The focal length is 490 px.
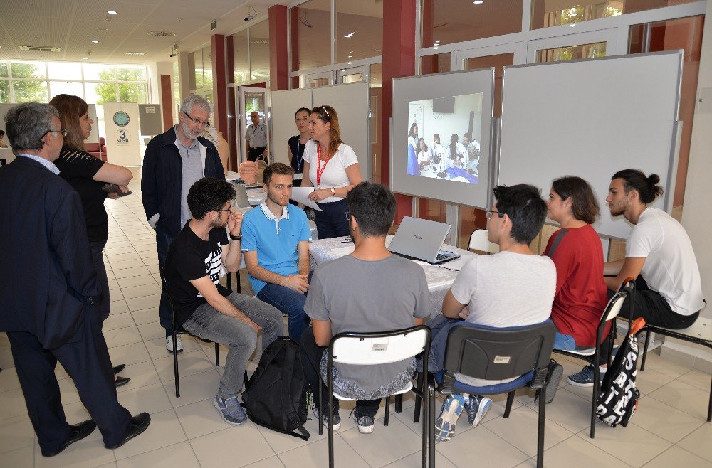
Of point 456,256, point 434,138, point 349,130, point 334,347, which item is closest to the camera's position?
point 334,347

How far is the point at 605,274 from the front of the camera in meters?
2.93

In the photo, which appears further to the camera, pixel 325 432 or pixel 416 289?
pixel 325 432

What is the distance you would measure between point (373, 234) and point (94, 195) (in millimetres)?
1692

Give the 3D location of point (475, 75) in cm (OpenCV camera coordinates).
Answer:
(103, -137, 420)

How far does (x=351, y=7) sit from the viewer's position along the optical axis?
6562 mm

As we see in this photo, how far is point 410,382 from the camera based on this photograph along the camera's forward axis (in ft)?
6.76

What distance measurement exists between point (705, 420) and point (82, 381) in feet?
10.0

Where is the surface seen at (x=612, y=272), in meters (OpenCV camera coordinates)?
(1.52, 0.23, 2.89)

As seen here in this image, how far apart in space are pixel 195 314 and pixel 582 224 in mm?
2010

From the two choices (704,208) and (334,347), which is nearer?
(334,347)

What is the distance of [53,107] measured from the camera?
2004mm

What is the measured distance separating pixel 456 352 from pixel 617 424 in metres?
1.25

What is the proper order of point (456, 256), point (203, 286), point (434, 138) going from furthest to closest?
point (434, 138) > point (456, 256) > point (203, 286)

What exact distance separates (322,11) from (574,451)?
22.0 feet

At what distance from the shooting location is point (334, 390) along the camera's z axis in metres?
2.01

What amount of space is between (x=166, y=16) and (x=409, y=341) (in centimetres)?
935

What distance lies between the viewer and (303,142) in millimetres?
5117

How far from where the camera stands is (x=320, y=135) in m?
3.86

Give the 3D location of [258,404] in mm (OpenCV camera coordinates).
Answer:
(-481, 843, 2422)

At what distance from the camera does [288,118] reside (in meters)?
7.54

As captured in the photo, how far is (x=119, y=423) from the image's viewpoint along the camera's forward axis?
2.27m
